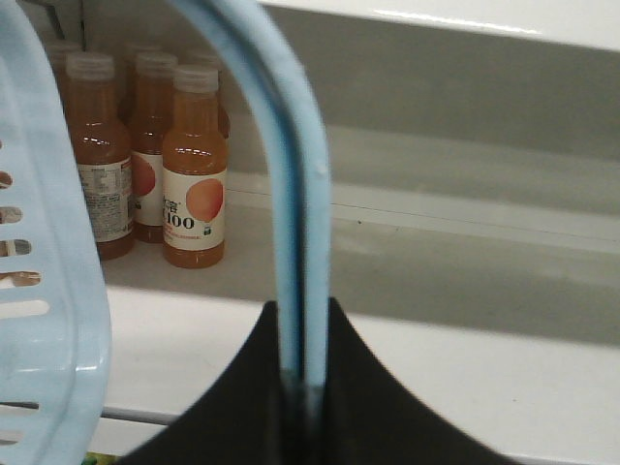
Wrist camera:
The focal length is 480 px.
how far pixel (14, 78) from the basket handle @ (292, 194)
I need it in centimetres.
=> About 18.7 centimetres.
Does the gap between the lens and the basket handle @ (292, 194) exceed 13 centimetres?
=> Nope
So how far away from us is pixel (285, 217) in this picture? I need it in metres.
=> Roughly 0.089 metres.
